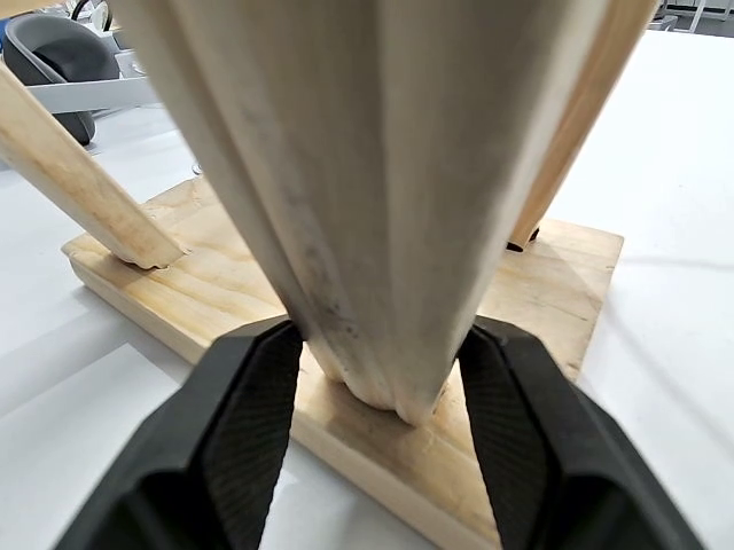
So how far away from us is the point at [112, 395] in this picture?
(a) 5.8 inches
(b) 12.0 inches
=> a
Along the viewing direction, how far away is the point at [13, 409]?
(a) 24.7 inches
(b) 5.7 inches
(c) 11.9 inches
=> b
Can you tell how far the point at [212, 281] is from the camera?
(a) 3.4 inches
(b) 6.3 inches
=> b
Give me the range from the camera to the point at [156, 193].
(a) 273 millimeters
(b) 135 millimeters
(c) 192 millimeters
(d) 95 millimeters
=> a
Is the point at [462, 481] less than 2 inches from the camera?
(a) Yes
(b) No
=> b
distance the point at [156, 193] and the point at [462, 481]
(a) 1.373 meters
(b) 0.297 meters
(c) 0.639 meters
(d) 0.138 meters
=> b
